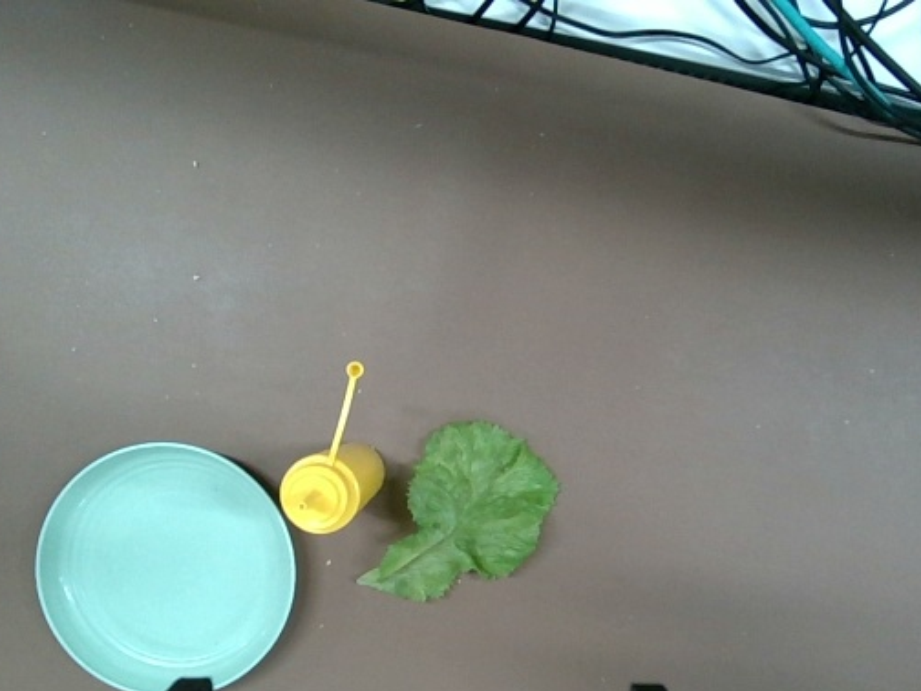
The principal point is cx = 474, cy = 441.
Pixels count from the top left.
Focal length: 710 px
**Write the position of the green lettuce leaf relative to the camera as x, y, z, in cm, using the axes x right, y down, z forward.**
[-0.3, 5.2, 54.8]

**Hey, could you tell me where the yellow squeeze bottle sits relative to the gripper camera? Give me x, y, z in cm, with the axes defined as x right, y down, z forward.**
[-8.5, 2.7, 40.9]

